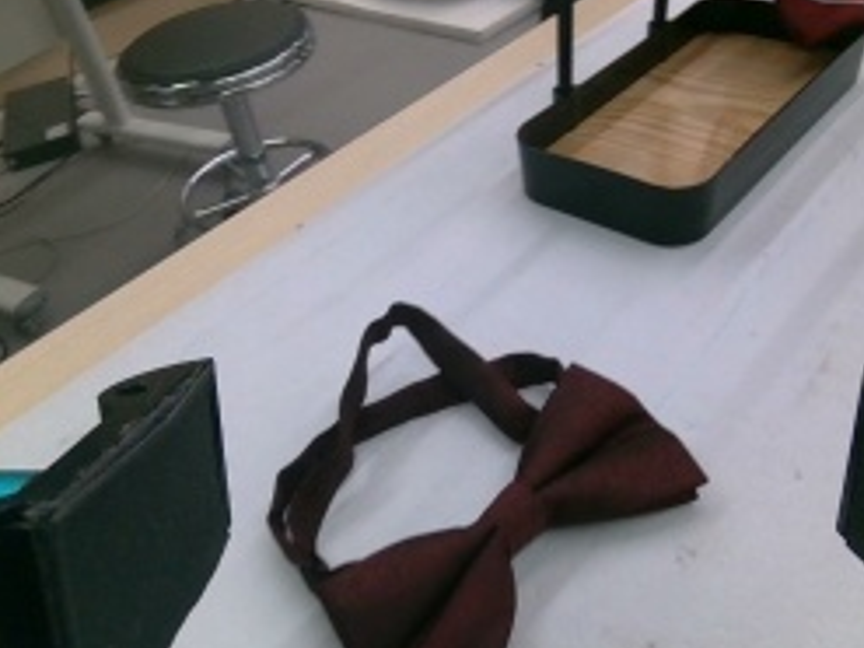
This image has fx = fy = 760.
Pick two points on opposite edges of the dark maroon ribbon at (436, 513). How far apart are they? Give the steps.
Actual size ≈ 11.3 cm
Opposite edges: (334, 624), (574, 365)
Size in the image = sqrt((574 - 334)^2 + (624 - 365)^2) = 353 px
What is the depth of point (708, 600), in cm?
21.6
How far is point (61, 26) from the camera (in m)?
1.657
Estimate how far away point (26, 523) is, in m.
0.061
